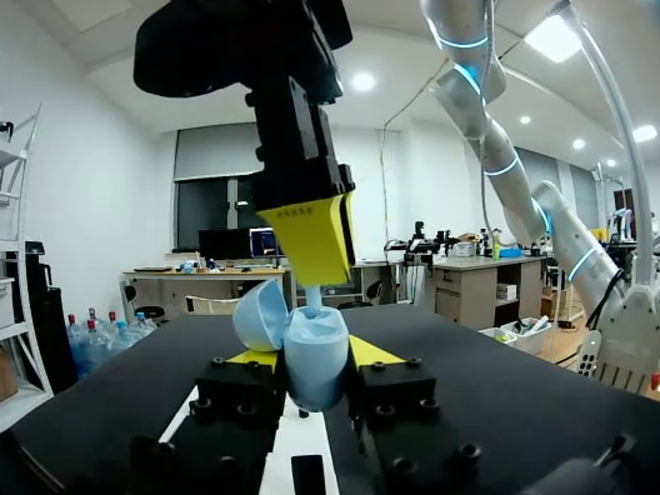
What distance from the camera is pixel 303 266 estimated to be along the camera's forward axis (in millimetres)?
99

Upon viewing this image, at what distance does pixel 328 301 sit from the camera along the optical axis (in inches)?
103.34

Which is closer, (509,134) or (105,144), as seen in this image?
(105,144)

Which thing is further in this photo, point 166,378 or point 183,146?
point 183,146

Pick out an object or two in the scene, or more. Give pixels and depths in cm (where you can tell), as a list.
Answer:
- lid (260,315)
- bud (314,298): 10.7 cm

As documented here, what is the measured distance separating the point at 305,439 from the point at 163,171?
11.389 feet

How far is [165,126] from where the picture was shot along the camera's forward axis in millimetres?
2532

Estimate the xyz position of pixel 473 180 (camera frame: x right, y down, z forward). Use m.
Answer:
(1.966, -0.890, 3.134)

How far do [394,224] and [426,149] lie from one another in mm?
1056

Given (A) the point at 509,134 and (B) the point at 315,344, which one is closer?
(B) the point at 315,344

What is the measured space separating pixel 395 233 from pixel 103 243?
125.67 inches

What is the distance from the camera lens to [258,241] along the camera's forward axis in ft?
8.83

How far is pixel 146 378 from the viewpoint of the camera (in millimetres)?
279

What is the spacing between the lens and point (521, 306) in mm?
1676

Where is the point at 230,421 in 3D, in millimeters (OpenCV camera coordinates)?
(-29, 53, 63)

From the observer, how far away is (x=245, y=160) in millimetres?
2943

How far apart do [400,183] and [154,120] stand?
3127 millimetres

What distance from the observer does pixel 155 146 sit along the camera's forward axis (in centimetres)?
265.5
